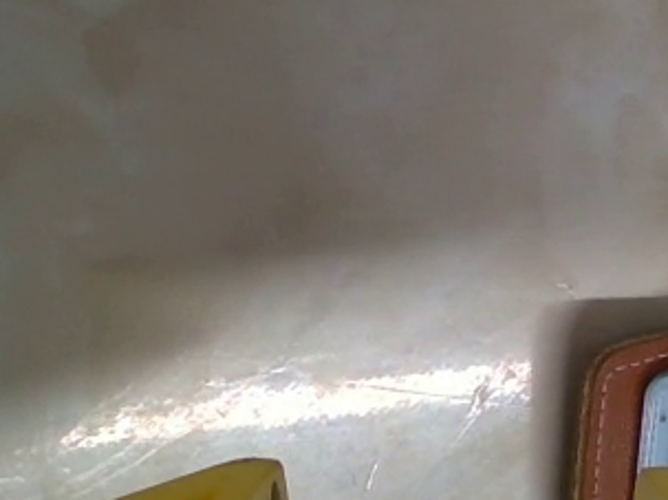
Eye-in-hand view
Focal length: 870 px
what is distance of the point at [356, 168] to the camera
a) 11.7 cm b) 6.7 cm
a
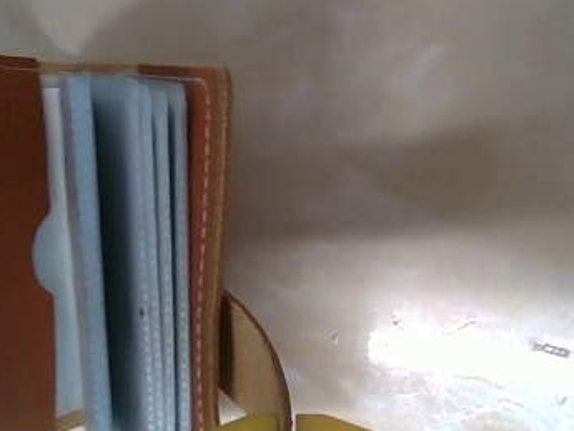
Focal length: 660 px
what is distance of the point at [263, 20] to the camera
a) 31.2 cm b) 15.5 cm
b
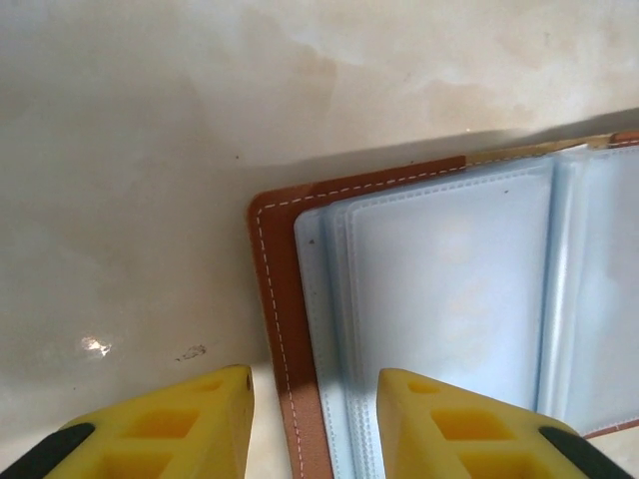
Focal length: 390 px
what is distance of the point at [148, 32] to the camera
a) 7.7 cm b) 1.7 cm c) 3.6 cm
a
